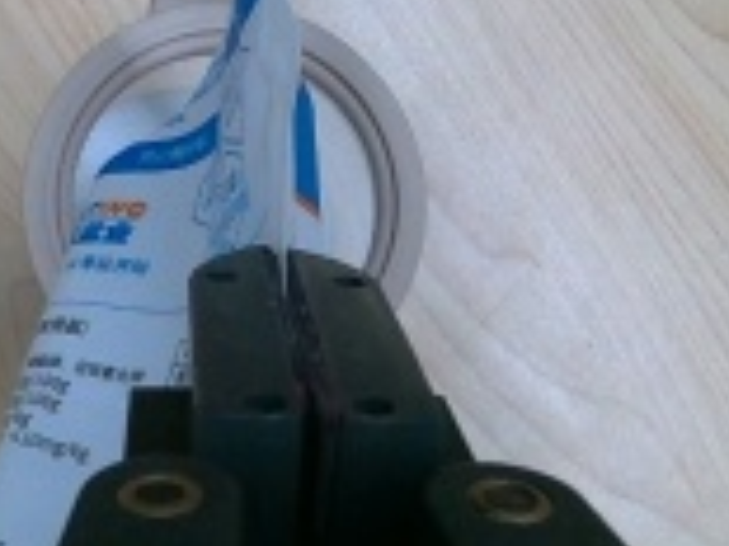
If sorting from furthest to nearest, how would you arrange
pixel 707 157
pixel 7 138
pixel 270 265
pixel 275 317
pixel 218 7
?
pixel 707 157
pixel 7 138
pixel 218 7
pixel 270 265
pixel 275 317

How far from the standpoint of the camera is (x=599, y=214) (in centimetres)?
31.9

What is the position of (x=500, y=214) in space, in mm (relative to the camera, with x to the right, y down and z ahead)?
(38, -17, 311)

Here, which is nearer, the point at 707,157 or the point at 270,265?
the point at 270,265

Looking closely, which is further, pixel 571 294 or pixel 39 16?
pixel 571 294

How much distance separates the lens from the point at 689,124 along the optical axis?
1.075 ft

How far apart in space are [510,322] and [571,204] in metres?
0.040

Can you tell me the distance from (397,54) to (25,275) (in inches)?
4.91

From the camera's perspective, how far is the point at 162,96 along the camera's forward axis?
0.197m

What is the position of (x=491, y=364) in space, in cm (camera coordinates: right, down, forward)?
(3.5, 2.7, 30.7)

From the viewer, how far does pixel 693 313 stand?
32.4 centimetres

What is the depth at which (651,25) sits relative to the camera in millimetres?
326

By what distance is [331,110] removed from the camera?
0.205 metres

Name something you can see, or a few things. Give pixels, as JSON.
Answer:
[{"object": "pale ring", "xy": [373, 138]}]

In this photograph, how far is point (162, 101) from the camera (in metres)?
0.198

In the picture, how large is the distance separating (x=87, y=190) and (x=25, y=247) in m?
0.095

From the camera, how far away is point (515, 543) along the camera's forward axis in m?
0.072

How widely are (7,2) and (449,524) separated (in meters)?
0.248
